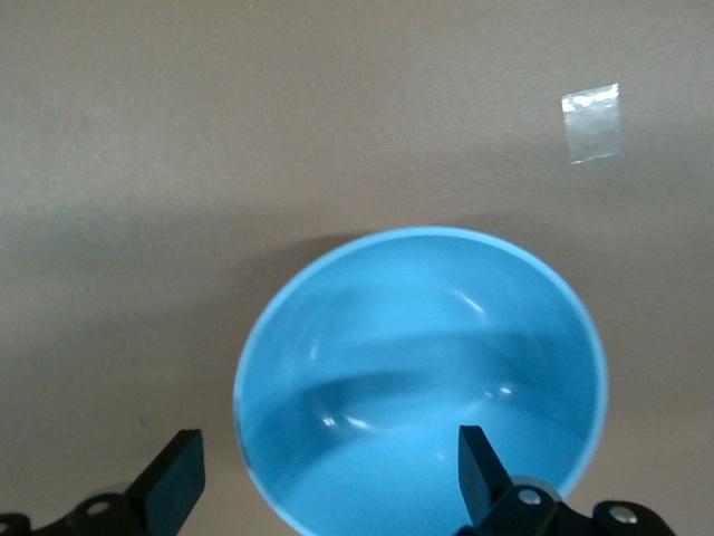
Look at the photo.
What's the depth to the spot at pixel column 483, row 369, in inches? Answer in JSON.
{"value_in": 8.1}

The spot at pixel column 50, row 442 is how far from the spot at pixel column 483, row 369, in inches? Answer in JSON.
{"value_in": 8.6}

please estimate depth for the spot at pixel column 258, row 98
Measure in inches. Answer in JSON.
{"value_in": 7.2}

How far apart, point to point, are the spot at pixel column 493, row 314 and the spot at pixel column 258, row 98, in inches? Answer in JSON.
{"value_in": 5.5}

